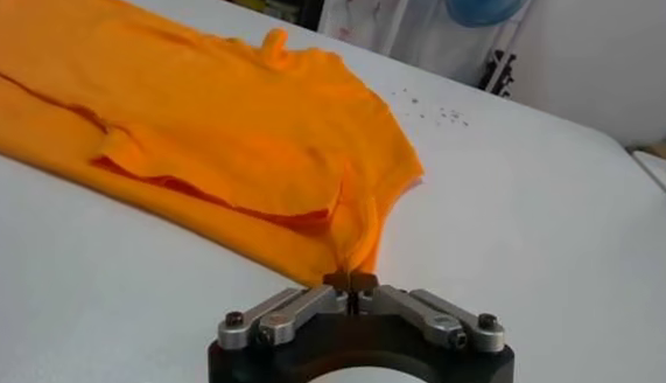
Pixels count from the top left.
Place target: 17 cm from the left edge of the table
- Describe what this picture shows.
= A robot gripper is at the edge of an orange piece of clothing or cloth lying partly folded on a white table.
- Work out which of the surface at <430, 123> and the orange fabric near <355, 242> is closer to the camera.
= orange fabric near <355, 242>
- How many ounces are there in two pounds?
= There are 32 ounces in two pounds.
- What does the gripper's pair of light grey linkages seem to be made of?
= Silvery metal
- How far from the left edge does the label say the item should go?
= 17 cm
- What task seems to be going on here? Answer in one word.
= Folding
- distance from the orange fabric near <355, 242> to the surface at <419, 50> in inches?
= 69.2
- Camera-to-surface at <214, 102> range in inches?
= 13.4
